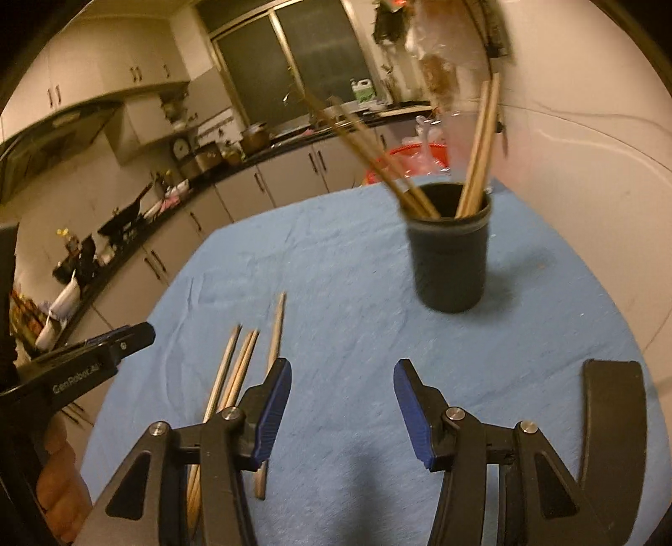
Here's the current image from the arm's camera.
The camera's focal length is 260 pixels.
**Question:** Estimate depth: the chopsticks near (275, 332).
[1] 535 millimetres
[2] 271 millimetres
[3] 137 millimetres
**Answer:** 2

**Question:** The dark round holder near (452, 256) is how far from the camera?
[1] 749 millimetres
[2] 371 millimetres
[3] 184 millimetres
**Answer:** 3

**Question:** Which one is closer to the lens, the spot at (458, 246) or the spot at (476, 486), in this image?
[1] the spot at (458, 246)
[2] the spot at (476, 486)
**Answer:** 2

